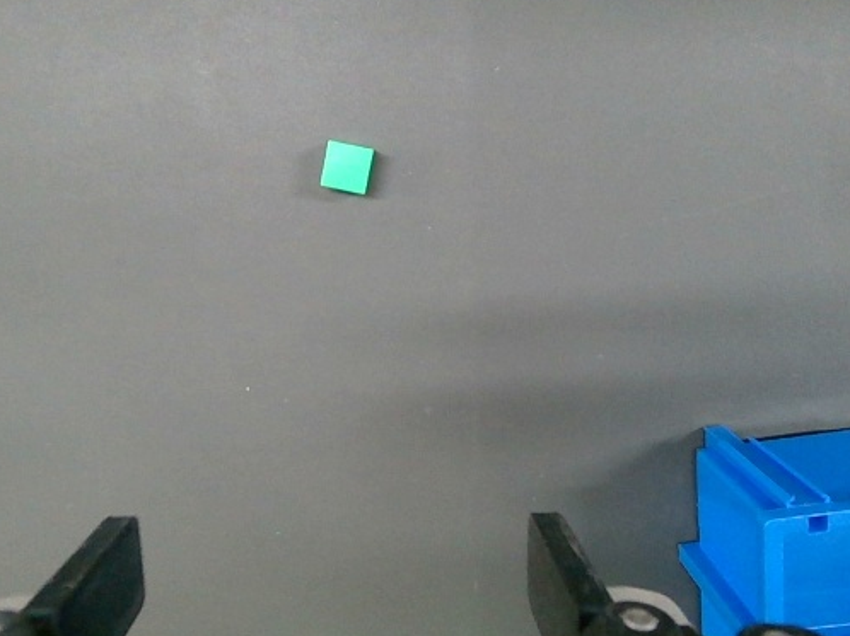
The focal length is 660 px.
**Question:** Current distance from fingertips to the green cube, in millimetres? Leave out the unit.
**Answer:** 394

